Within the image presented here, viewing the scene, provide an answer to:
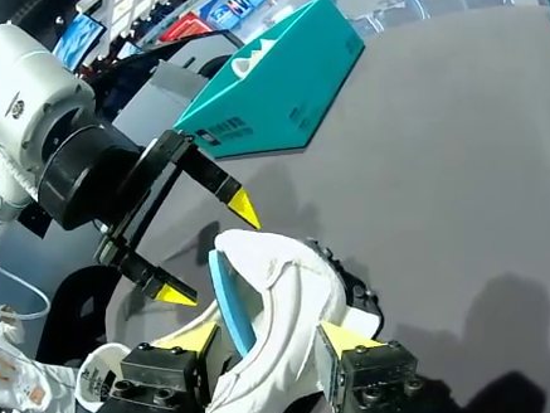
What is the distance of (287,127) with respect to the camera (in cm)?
37.8

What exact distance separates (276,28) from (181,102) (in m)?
2.177

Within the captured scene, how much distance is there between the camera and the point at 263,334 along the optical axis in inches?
5.30

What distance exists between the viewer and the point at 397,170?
0.252m

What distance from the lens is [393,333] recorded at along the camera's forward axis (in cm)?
16.8

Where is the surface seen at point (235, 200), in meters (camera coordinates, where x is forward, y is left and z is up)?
(0.211, 0.031, 0.005)

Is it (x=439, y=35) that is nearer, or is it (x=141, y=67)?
(x=439, y=35)

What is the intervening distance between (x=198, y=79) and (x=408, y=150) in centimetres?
64.0

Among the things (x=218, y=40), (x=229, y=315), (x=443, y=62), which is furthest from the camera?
(x=218, y=40)

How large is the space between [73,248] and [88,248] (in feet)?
0.507

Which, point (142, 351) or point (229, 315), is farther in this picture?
point (229, 315)

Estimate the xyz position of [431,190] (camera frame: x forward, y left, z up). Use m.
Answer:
(0.211, -0.140, 0.017)

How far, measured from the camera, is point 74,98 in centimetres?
16.3

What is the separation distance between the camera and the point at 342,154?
1.076 ft

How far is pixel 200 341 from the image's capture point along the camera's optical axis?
0.282 feet

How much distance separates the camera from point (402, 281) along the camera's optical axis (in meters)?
0.187

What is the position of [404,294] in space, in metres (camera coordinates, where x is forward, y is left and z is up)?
(0.180, -0.100, -0.065)

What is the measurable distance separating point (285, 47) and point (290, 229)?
269mm

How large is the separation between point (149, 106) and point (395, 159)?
8.245 ft

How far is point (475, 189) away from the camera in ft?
0.583

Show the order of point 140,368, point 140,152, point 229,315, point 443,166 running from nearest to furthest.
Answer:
1. point 140,368
2. point 229,315
3. point 140,152
4. point 443,166

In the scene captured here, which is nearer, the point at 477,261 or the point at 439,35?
the point at 477,261

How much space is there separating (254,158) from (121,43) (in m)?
6.611
